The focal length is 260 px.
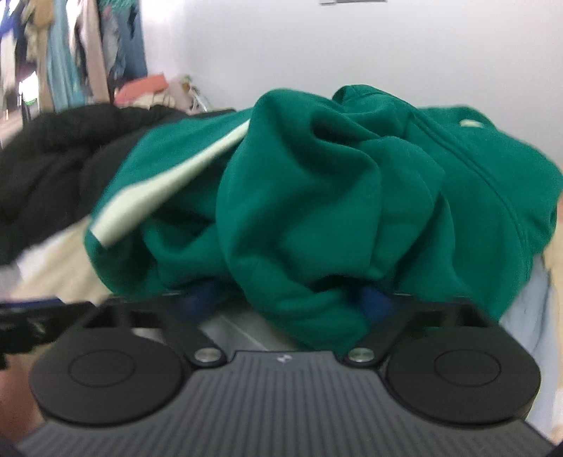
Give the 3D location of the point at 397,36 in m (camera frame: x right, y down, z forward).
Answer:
(0.545, -0.882, 0.961)

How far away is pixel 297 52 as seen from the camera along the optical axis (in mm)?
1189

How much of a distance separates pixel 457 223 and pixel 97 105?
682 millimetres

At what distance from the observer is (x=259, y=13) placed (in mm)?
1113

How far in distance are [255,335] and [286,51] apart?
143.2 centimetres

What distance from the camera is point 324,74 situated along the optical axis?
3.969ft

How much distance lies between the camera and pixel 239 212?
0.105m

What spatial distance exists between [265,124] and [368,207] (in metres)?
0.058

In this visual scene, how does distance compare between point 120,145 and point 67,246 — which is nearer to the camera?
point 67,246

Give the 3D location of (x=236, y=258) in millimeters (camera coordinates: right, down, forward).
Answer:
(-20, 17, 103)

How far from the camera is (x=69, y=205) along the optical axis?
0.291m

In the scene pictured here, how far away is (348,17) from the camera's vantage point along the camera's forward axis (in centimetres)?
98.8

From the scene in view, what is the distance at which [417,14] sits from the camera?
0.850 meters

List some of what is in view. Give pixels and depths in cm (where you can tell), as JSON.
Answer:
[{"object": "pale strip", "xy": [158, 183]}, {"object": "green sweatshirt", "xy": [334, 193], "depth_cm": 11.4}]

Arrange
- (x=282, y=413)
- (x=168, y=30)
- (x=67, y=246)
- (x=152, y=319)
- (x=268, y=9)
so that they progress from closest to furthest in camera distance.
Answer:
(x=282, y=413) → (x=152, y=319) → (x=67, y=246) → (x=268, y=9) → (x=168, y=30)

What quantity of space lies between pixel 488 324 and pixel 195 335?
0.092 metres

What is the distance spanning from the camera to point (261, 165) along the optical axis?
0.345 feet

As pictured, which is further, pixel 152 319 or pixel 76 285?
pixel 76 285
